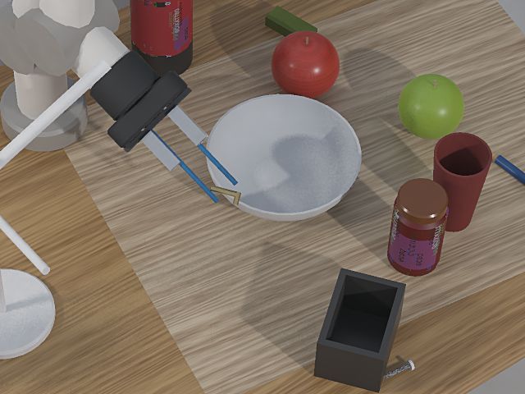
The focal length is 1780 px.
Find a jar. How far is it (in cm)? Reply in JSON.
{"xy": [417, 227], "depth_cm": 195.3}
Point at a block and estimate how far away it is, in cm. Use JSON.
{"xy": [286, 22], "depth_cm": 224.5}
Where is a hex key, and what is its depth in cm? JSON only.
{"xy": [227, 193], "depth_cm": 197.0}
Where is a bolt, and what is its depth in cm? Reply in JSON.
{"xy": [401, 368], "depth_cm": 194.5}
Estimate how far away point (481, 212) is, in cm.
208.9
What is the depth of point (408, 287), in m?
2.020
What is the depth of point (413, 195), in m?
1.956
